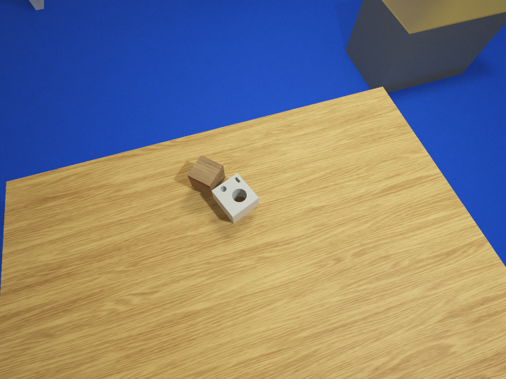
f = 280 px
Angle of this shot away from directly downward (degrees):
25
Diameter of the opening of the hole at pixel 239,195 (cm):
2.6
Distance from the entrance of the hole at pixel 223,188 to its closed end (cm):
0.9
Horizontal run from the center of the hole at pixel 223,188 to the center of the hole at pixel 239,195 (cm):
3.1
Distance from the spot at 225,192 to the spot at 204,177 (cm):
4.4
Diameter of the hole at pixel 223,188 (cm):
1.1
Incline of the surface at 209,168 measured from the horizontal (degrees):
0
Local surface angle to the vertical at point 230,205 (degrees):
89
